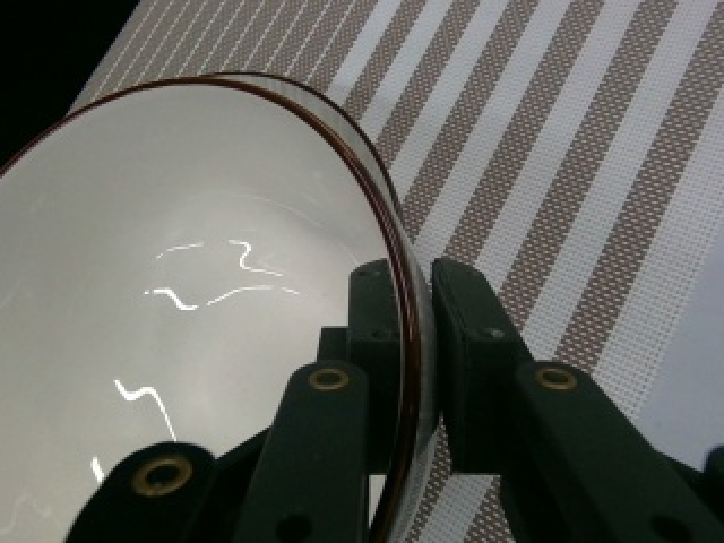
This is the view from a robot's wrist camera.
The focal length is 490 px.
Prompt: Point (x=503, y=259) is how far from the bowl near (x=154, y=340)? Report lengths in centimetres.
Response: Approximately 12 cm

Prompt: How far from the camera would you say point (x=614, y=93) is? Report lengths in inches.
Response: Approximately 6 in

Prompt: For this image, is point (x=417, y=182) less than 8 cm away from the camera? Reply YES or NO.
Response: NO

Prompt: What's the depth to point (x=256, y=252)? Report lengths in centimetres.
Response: Approximately 17 cm

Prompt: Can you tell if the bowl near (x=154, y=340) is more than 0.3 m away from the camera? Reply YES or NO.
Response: NO

